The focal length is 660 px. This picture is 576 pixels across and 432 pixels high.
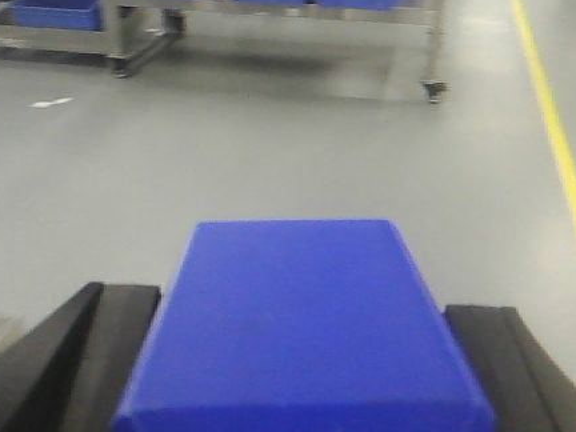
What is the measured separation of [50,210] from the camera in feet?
6.59

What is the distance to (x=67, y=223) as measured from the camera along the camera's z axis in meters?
1.96

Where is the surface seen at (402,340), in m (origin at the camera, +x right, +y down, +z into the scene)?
(0.015, 0.016, 0.088)

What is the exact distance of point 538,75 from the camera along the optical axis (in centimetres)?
287.7

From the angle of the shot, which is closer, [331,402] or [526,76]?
[331,402]

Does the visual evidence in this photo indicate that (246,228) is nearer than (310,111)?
Yes

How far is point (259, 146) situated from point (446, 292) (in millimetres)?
922

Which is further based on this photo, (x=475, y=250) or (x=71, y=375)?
(x=475, y=250)

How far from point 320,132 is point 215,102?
483 mm

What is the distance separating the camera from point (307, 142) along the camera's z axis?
2360mm

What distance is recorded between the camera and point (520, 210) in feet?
6.63

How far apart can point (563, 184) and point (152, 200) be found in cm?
131.7

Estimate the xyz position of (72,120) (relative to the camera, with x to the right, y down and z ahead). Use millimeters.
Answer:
(-810, -360, 2488)

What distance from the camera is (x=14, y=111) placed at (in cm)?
255.4

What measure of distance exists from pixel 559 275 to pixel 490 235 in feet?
0.76

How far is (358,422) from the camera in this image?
7.5 cm

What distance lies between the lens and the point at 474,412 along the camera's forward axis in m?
0.08

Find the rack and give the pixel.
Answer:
(276, 7)
